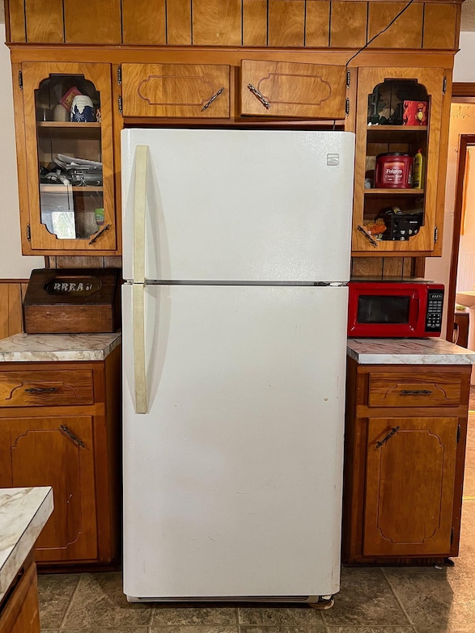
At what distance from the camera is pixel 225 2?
198cm

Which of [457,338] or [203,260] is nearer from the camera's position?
[203,260]

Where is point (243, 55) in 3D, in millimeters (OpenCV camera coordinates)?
(23, -1078, 2020)

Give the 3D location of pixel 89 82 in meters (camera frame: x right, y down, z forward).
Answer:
(-0.62, -0.97, 2.03)

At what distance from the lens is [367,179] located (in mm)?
2199

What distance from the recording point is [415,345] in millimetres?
2041

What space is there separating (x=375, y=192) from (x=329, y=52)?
0.61 meters

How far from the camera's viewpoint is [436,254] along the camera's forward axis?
220 centimetres

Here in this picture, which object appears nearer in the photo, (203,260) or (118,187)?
(203,260)

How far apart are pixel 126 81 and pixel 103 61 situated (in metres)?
0.29

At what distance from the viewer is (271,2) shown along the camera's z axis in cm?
199

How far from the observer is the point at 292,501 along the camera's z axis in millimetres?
1704

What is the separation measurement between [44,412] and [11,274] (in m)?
0.86

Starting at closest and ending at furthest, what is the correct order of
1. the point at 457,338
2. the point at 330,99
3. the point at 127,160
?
1. the point at 127,160
2. the point at 330,99
3. the point at 457,338

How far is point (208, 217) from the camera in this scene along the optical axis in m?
1.55

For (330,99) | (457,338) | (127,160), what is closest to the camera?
(127,160)

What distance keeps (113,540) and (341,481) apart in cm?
94

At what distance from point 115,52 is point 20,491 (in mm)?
1813

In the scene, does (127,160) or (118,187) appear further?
(118,187)

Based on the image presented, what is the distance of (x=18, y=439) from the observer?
185 centimetres

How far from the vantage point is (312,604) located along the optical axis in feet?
6.00

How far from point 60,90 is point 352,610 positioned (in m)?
2.34

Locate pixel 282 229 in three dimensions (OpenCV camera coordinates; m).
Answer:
(0.14, -0.28, 1.57)
